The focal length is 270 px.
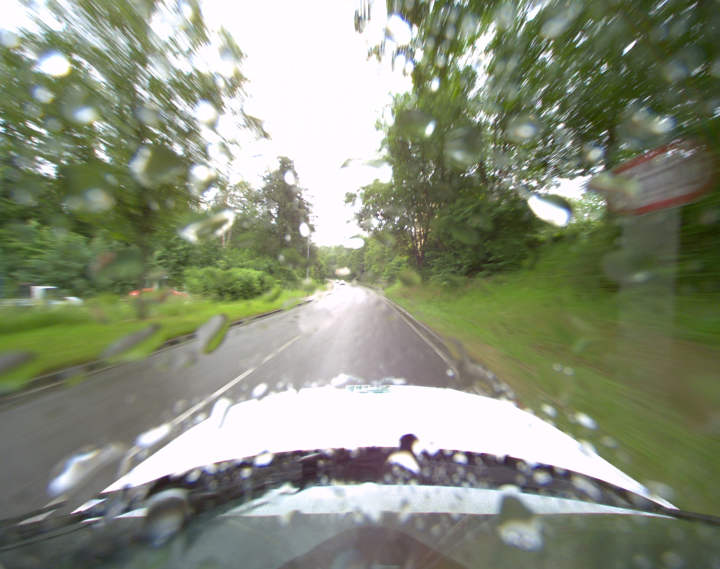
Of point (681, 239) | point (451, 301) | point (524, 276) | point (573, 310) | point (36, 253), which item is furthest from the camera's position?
point (36, 253)

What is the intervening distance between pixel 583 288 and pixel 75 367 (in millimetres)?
12727

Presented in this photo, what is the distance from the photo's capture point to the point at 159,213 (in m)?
8.55

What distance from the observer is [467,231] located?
1614 cm

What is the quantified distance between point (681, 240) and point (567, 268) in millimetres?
3554

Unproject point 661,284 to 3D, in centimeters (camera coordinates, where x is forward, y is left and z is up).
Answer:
(659, -726, -4)

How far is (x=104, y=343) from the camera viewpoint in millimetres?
5795

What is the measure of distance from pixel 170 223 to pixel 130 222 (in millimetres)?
1302

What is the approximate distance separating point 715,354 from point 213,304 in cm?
1787

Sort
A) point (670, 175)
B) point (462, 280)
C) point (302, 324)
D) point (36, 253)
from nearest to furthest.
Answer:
point (670, 175) → point (302, 324) → point (462, 280) → point (36, 253)

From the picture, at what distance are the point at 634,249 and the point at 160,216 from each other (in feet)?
46.8

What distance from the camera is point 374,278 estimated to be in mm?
65798

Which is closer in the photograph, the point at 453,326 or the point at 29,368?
the point at 29,368

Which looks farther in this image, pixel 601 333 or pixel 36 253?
pixel 36 253

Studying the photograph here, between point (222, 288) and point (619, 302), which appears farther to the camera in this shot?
point (222, 288)

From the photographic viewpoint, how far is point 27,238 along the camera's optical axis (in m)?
23.7

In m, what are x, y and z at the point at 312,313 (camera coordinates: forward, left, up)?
(14.04, 2.75, -1.58)

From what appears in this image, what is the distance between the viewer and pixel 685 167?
2.55 m

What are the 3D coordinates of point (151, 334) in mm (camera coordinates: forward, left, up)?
(6948, 5498, -1310)

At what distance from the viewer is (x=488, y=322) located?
31.8 ft

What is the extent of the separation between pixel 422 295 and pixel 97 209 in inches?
824

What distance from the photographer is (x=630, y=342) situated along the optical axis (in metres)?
5.45

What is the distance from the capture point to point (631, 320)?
6.12 metres
